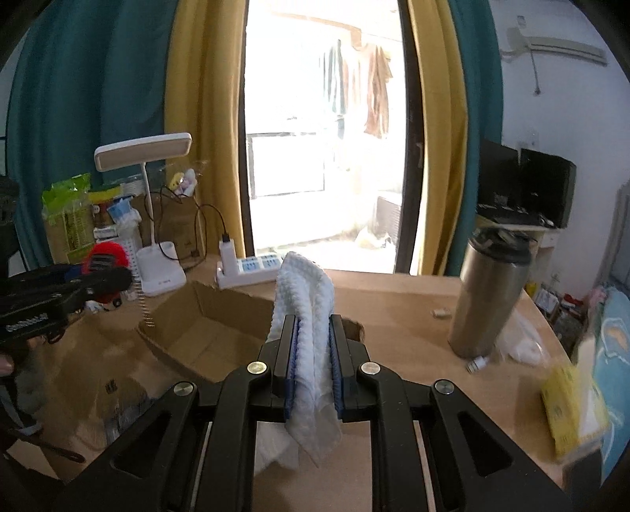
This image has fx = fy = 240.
Input: If I'm looking through this camera, how far away is point (472, 205)?
Output: 0.864 m
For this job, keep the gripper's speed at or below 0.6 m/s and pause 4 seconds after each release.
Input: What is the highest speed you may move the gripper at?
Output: The highest speed I may move the gripper at is 0.6 m/s.
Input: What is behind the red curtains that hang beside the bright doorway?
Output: The curtains beside the bright doorway aren't red; they are teal and yellow.
Input: Distance of the white waffle-weave towel near (307, 299) from the lens?
Output: 0.127 m
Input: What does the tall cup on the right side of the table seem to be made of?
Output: It seems to be made of brushed metal, with a dark lid.
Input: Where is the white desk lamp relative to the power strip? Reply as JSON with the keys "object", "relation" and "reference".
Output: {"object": "white desk lamp", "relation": "next to", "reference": "power strip"}
Input: What is the distance between the box near (205, 331) and the steel tumbler near (488, 299), measured point to point?
Output: 0.383 m
